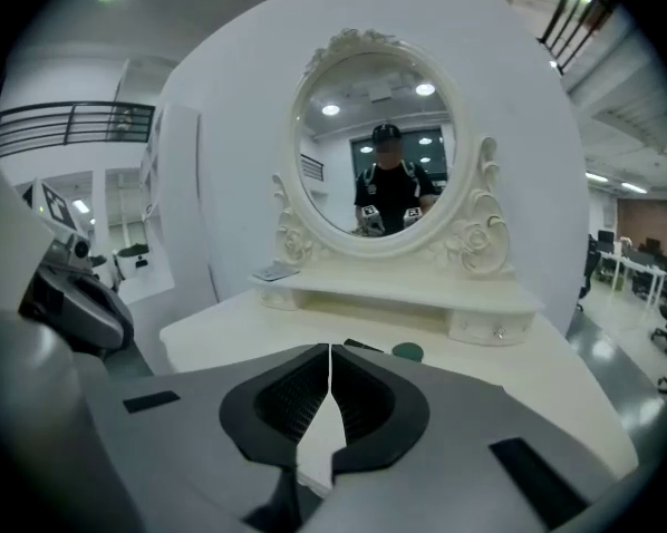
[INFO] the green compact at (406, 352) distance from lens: 0.27 metres.
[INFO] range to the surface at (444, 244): 0.35 metres.
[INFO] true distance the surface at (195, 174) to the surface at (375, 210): 1.10 metres.
